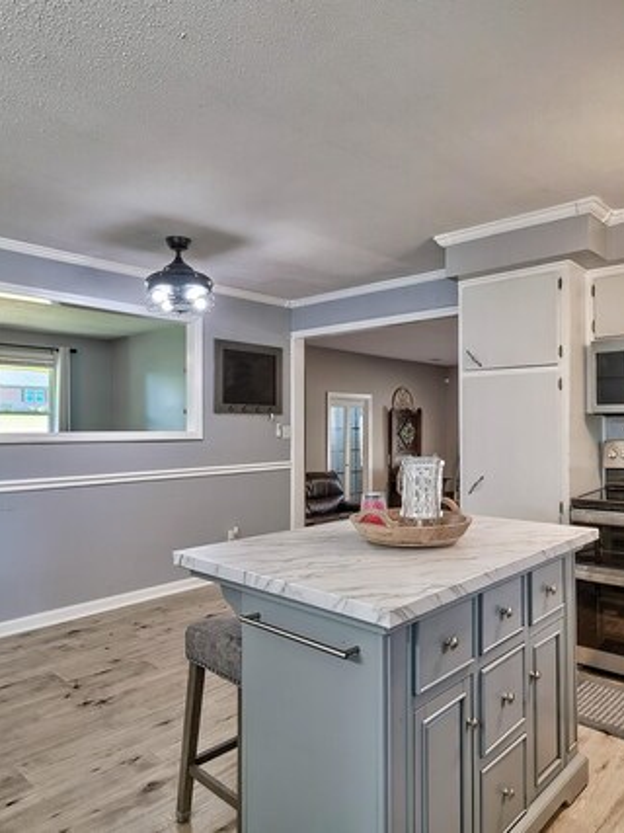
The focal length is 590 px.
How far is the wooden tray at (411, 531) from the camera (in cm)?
175.3
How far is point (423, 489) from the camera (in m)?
1.817
